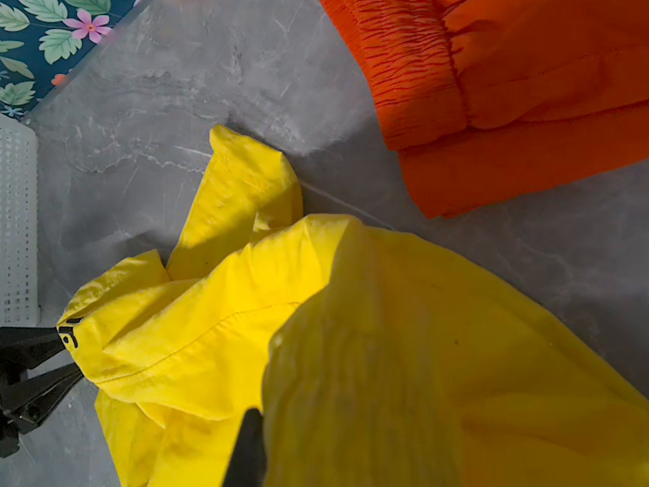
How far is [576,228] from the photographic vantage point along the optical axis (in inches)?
9.59

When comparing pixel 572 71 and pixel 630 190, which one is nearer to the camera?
pixel 572 71

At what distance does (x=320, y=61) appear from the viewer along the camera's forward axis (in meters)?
0.32

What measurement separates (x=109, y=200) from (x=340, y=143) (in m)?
0.32

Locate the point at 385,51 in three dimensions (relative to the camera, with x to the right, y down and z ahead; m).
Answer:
(0.035, -0.106, 0.244)

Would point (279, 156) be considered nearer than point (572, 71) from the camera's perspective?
No

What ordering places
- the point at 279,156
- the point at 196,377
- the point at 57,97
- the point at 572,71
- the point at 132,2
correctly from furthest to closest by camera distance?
the point at 57,97 > the point at 132,2 > the point at 279,156 > the point at 196,377 > the point at 572,71

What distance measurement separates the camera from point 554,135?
0.23 m

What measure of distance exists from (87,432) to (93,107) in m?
0.37

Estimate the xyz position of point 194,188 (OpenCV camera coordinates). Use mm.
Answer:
(-127, -51, 398)

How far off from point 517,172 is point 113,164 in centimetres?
42.8

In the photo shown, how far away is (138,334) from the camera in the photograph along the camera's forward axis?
0.31 m

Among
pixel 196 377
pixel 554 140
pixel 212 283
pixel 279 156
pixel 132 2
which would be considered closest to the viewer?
pixel 554 140

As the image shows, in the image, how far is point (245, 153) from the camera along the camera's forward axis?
34.9cm

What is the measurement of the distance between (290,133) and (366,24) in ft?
0.36

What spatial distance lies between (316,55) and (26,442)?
2.061ft

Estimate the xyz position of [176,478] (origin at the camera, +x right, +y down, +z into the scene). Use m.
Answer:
(-0.114, 0.165, 0.333)

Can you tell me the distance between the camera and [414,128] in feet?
0.80

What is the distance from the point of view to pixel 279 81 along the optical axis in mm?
342

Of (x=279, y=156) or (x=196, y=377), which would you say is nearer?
(x=196, y=377)

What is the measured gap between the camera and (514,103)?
224 millimetres

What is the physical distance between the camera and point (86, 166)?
506mm

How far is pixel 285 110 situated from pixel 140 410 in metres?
0.29
